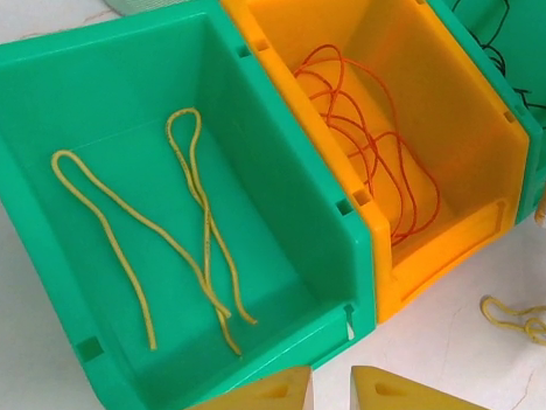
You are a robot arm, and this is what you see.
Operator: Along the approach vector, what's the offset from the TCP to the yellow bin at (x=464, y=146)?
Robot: 0.207m
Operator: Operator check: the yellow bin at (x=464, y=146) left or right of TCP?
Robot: right
